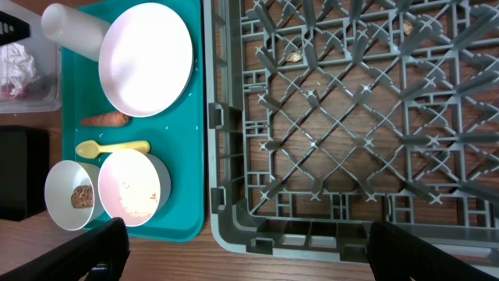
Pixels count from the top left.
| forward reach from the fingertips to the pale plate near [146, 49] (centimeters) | 38 |
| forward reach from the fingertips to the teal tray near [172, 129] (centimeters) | 31 |
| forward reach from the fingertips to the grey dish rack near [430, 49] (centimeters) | 24 |
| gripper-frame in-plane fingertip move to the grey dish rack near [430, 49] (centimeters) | 21 right and 5 up |
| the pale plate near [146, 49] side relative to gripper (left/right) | left |
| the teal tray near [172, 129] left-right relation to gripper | left |
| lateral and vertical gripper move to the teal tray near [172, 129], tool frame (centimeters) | 12 left and 9 down |
